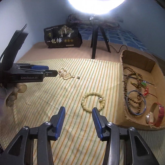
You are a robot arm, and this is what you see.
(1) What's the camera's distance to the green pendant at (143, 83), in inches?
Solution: Depth: 8.2 inches.
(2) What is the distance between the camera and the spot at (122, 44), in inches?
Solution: Estimated at 17.6 inches.
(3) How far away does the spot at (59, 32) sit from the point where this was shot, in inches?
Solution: The depth is 14.9 inches.
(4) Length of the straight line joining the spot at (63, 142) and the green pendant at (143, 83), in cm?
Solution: It's about 29.2 centimetres.
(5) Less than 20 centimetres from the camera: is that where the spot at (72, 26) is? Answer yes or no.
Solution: no
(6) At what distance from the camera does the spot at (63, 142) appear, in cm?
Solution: It's 13.2 centimetres away.
